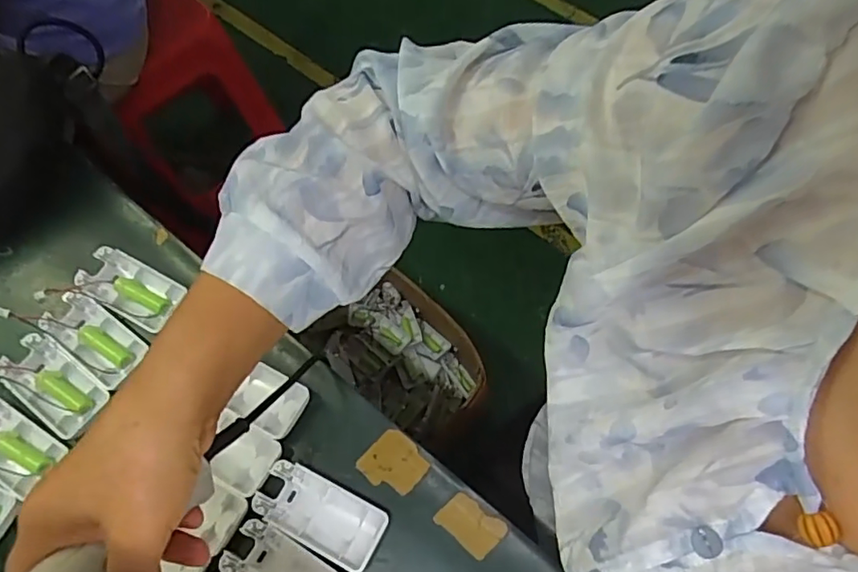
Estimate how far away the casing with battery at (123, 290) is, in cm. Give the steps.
Edge pixels: (78, 270), (165, 322)
Actual size ≈ 8.6 cm
Size in pixels = √((165 − 78)² + (322 − 270)²) = 101 px
Focal length ≈ 550 px
Depth = focal length × actual size / size in pixels = 550 × 8.6 / 101 = 46.8 cm
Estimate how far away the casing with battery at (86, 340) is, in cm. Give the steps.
Edge pixels: (60, 299), (136, 367)
Actual size ≈ 8.3 cm
Size in pixels = √((136 − 60)² + (367 − 299)²) = 102 px
Depth = focal length × actual size / size in pixels = 550 × 8.3 / 102 = 44.8 cm
